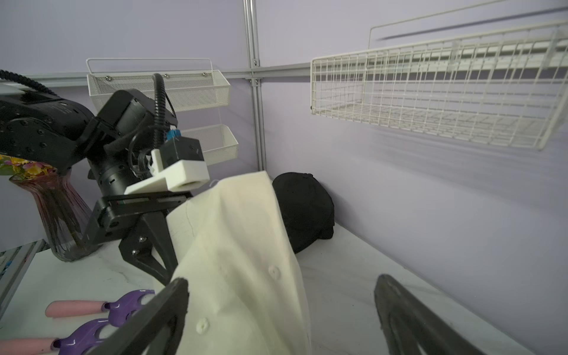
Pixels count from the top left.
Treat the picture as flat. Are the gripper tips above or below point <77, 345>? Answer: Above
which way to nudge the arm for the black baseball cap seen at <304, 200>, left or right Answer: Right
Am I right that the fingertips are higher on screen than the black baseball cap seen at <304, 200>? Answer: No
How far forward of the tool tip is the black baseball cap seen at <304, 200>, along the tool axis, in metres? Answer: 0.341 m
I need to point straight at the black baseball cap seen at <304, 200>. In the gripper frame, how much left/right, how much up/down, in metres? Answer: 0.055 m right, 0.181 m down
